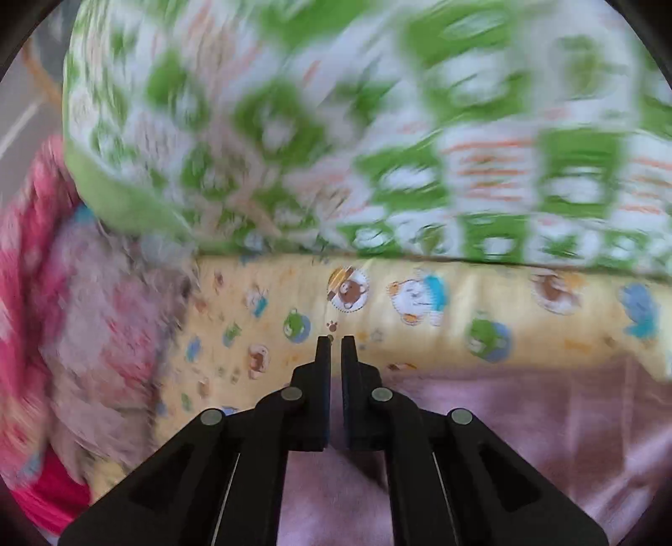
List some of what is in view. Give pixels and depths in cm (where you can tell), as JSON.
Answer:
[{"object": "pink floral cloth", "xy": [84, 315]}, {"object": "garment", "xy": [524, 420], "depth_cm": 8.6}]

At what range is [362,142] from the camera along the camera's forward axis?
0.120 meters

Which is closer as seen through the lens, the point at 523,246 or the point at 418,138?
the point at 418,138

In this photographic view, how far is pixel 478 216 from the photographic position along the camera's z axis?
135mm

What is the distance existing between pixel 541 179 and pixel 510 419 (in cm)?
12.1

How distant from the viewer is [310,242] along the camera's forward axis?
0.744 ft

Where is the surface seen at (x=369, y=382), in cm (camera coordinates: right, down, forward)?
(1.4, 4.1, 9.4)

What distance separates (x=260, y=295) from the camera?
0.813 ft

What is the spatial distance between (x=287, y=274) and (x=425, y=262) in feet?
0.405

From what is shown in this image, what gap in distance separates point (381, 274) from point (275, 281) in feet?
0.350

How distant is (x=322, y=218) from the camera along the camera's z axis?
0.190 m

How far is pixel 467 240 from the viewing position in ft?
0.497

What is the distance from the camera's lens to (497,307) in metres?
0.130

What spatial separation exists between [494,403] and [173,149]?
267 mm

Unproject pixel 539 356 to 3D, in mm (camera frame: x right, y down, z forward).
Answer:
(114, 45, 104)

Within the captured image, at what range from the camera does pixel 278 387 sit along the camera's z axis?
0.193 meters

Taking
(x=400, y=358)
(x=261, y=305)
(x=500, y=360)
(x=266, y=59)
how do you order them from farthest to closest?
(x=261, y=305)
(x=400, y=358)
(x=500, y=360)
(x=266, y=59)

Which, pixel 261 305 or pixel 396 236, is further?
pixel 261 305
